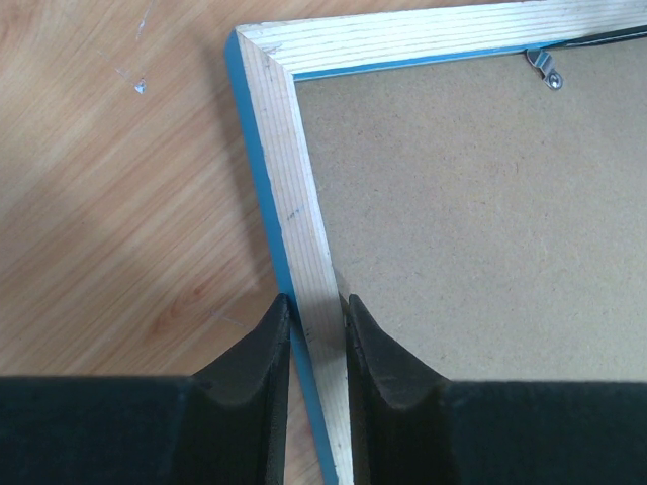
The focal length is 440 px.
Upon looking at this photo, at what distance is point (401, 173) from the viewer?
157 mm

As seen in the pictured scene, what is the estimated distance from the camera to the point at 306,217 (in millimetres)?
140

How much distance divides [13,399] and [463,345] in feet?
0.53

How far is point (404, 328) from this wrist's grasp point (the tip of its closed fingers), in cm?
3.5

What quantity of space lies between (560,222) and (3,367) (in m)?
0.21

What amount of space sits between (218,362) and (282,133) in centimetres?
7.5

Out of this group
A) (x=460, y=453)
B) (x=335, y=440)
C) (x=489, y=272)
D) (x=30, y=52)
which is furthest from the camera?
(x=489, y=272)

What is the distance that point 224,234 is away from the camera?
0.14 metres

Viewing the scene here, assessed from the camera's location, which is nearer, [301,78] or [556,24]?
[301,78]

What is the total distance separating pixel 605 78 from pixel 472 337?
126 millimetres

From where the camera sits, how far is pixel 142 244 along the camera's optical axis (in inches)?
5.34

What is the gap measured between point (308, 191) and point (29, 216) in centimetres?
8.2

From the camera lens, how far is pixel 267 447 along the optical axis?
3.43 inches

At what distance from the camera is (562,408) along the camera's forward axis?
3.3cm

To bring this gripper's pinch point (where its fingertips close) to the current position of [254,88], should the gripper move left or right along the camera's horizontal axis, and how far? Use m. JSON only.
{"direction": "left", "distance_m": 0.020}

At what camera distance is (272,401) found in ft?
0.31

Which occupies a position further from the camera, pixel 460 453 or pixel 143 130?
pixel 143 130

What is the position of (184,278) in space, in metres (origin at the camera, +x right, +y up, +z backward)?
(-0.045, -0.012, -0.141)

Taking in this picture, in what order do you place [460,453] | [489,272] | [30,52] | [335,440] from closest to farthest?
[460,453] < [30,52] < [335,440] < [489,272]

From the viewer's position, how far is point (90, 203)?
0.425 feet

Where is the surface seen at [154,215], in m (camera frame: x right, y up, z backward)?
(-0.053, 0.008, -0.136)

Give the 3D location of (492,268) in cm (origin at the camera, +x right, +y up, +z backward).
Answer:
(6.7, -1.0, -17.3)

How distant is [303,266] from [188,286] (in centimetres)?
3.8

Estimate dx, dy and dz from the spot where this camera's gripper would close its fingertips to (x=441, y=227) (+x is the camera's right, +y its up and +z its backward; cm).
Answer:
(4.5, 2.6, -1.5)

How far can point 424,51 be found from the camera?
150 mm

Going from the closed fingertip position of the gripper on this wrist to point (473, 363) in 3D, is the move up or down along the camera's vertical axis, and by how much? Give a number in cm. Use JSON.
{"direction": "down", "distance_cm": 2.8}

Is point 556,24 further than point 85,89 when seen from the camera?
Yes
